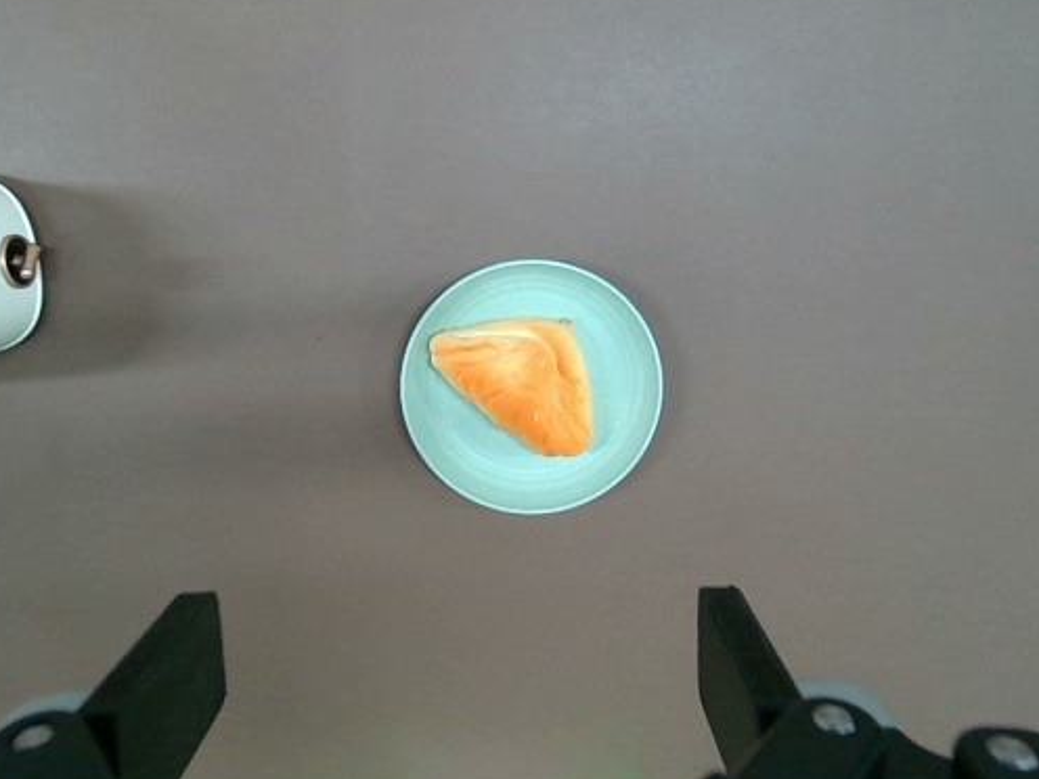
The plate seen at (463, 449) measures 20.0 centimeters across.
